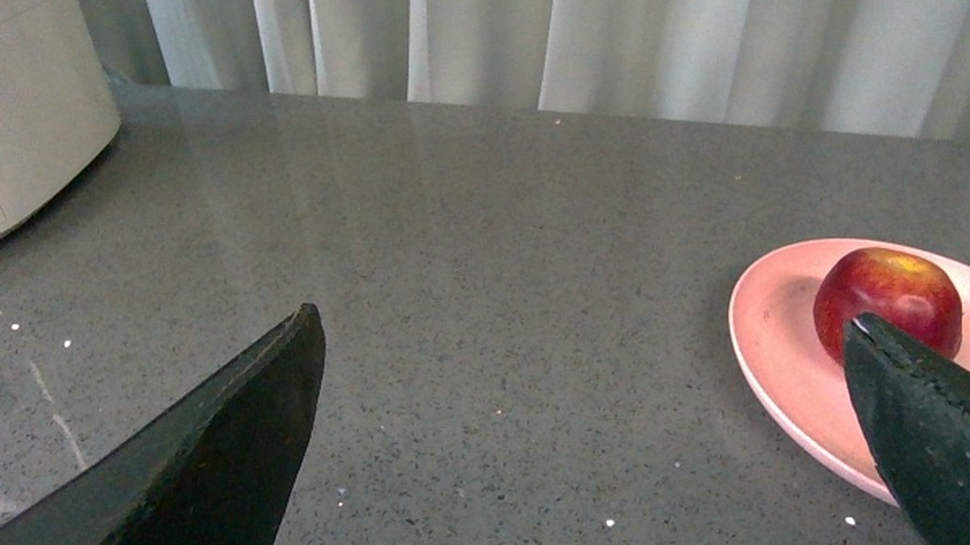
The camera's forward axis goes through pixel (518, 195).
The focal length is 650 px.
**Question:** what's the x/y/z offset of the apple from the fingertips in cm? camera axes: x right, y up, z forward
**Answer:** 21.4, -3.1, 27.7

